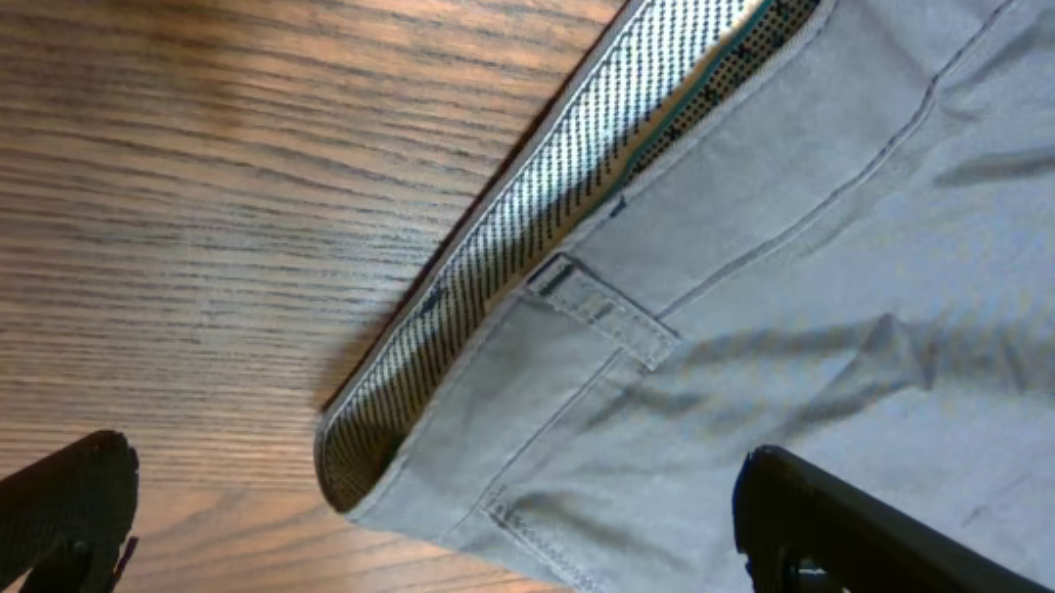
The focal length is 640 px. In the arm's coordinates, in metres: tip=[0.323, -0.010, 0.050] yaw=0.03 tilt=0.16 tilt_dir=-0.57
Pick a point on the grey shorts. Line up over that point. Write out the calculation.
Grey shorts: at (783, 288)
Going straight down, the gripper lands at: (403, 254)
Gap right in the image ≈ 0.088 m
Gap up in the image ≈ -0.006 m
Image right, in the arm's axes = (cos(yaw), sin(yaw)) = (cos(0.03), sin(0.03)) = (1.000, 0.030)
Image up, in the arm's axes = (-sin(yaw), cos(yaw)) = (-0.030, 1.000)
Move = gap right · image right + gap up · image up = 0.088 · (1.000, 0.030) + (-0.006) · (-0.030, 1.000) = (0.088, -0.003) m
New position = tip + move = (0.323, -0.010) + (0.088, -0.003) = (0.411, -0.013) m
Length of the move = √(0.088² + (-0.003)²) = 0.088 m
Lined up before moving (within 0.02 m)? 0.088 ≥ 0.02, so no
